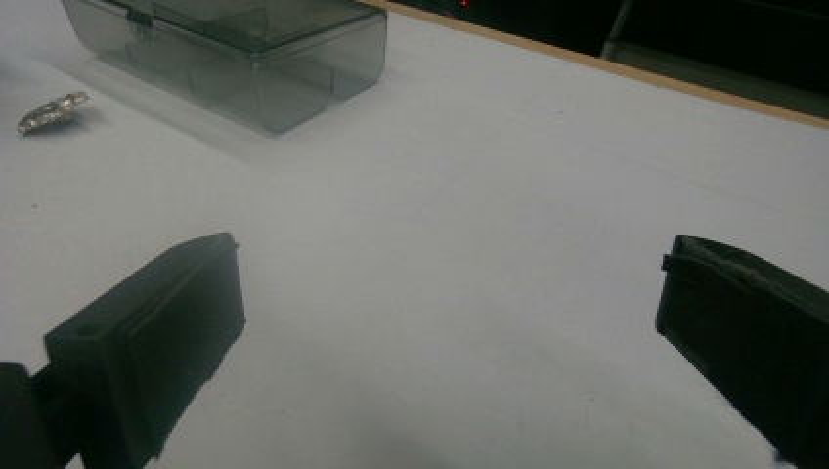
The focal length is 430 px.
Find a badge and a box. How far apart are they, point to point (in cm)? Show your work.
Badge: pixel (51, 110), depth: about 23.4 cm
Box: pixel (235, 49), depth: about 21.7 cm
Difference across the image: about 11.2 cm
Depth difference = 23.4 - 21.7 = 1.7 cm
Straight-line distance = sqrt(difference across the image^2 + depth difference^2) = sqrt(11.2^2 + 1.7^2) = 11.3 cm
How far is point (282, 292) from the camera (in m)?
0.165
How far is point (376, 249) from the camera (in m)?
0.188
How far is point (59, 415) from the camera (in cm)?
4.9
